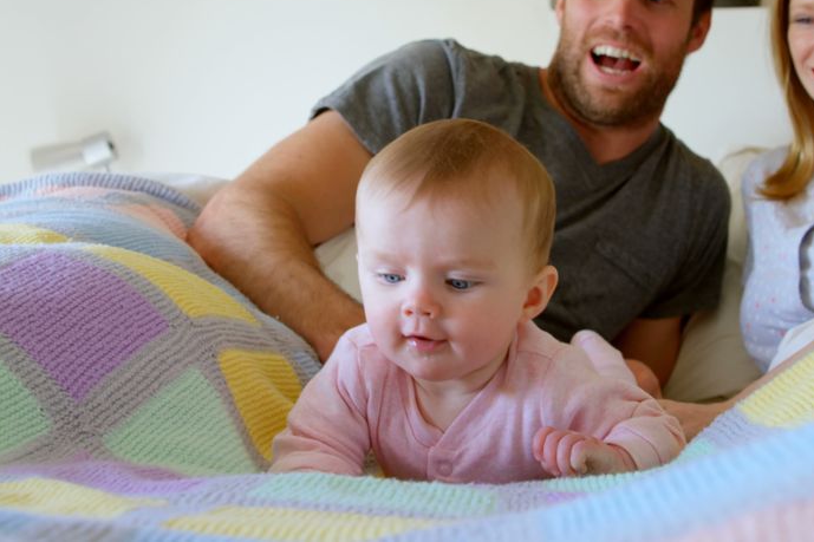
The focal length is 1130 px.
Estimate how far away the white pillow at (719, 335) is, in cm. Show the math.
Endpoints: (762, 149), (704, 402)
Actual span ≈ 37.9 cm
Apparent span = √((762 - 704)² + (402 - 149)²) = 260 px
Depth = focal length · actual span / apparent span = 1130 · 37.9 / 260 = 164.7 cm
